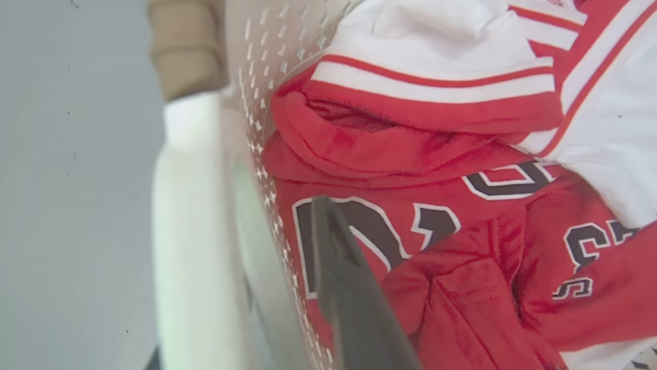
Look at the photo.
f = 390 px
The distance between the lens and the red-and-white clothes near [504, 149] is 23.1 centimetres.
The distance between the lens and the point at [455, 153] is 22.6 centimetres.
The distance between the lens and the point at [458, 268] is 22.2 centimetres.
